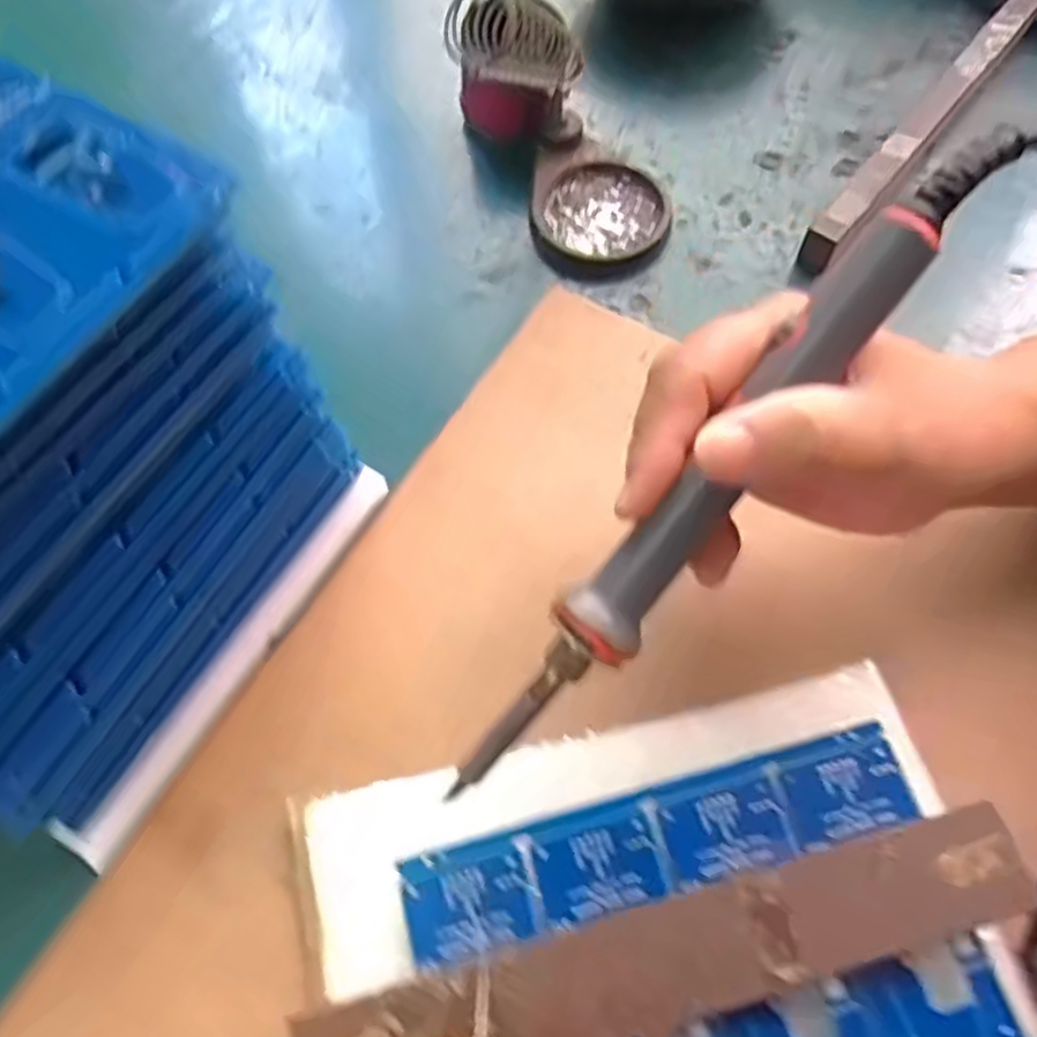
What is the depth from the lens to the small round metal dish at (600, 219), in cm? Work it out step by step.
Edge pixels: (530, 213), (671, 213)
True size parallel to the image plane ≈ 6.8 cm
Apparent size = 671 − 530 = 141 px
Focal length ≈ 820 px
Distance = focal length × true size ÷ apparent size = 820 × 6.8 ÷ 141 = 39.5 cm
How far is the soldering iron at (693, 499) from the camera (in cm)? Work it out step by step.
Edge pixels: (988, 136), (452, 799)
True size parallel to the image plane ≈ 22.9 cm
Apparent size = √((988 − 452)² + (799 − 136)²) = 853 px
Distance = focal length × true size ÷ apparent size = 820 × 22.9 ÷ 853 = 22.0 cm
